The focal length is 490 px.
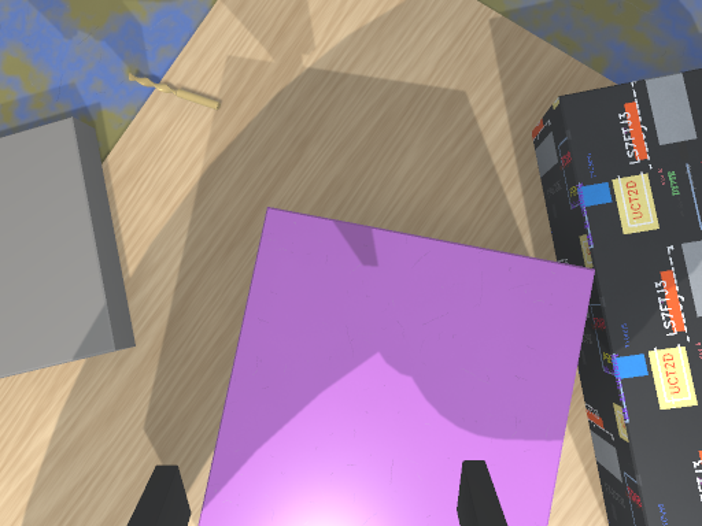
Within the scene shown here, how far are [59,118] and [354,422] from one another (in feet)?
0.833

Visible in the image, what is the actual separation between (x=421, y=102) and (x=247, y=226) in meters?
0.117

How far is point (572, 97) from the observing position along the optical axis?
0.209m

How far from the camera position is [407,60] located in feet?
0.877

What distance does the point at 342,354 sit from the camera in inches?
7.17

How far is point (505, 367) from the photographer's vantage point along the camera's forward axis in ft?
0.574

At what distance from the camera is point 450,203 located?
25.9 cm

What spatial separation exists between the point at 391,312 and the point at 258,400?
0.197 ft

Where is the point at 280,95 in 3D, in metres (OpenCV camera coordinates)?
(-0.040, -0.094, 0.274)

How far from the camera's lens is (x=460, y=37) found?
10.43 inches

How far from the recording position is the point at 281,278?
18.7 centimetres

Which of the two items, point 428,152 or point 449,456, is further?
point 428,152

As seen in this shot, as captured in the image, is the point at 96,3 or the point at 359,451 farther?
the point at 96,3

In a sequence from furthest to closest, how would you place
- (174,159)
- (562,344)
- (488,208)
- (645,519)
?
(174,159) → (488,208) → (645,519) → (562,344)

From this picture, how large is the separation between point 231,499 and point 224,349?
97mm

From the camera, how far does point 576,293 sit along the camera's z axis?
0.174 metres

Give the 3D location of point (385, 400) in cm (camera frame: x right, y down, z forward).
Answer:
(1.3, 5.0, 17.9)

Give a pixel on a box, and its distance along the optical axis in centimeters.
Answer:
(394, 378), 17.9 centimeters
